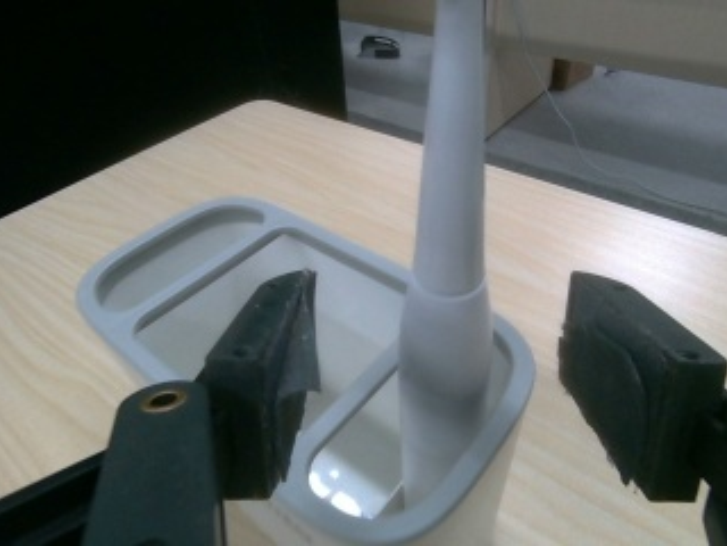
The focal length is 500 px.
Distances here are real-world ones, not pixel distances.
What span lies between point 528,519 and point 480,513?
0.286 ft

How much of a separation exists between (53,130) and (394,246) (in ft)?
2.423

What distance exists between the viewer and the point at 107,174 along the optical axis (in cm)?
46.1

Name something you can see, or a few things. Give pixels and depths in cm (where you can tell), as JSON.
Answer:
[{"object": "brush handle", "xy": [448, 228], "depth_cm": 9.5}, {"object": "holder", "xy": [141, 296]}]

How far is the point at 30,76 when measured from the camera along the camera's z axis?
0.777 meters

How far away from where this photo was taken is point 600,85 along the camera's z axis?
6.253 ft

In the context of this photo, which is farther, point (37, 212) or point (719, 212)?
point (719, 212)

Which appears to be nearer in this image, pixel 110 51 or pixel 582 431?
pixel 582 431

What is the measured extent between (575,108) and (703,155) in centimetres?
47.5

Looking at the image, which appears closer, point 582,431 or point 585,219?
point 582,431

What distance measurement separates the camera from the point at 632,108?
1750mm

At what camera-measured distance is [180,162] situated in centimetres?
46.5

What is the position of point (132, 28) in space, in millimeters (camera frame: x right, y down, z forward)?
(-397, -423, 875)

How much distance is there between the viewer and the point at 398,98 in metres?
1.899

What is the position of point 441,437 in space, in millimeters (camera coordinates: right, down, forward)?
(21, 43, 129)

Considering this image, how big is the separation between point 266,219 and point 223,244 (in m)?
0.027

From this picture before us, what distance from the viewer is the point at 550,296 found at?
30.0 centimetres

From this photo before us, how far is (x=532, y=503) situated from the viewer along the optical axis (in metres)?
0.212
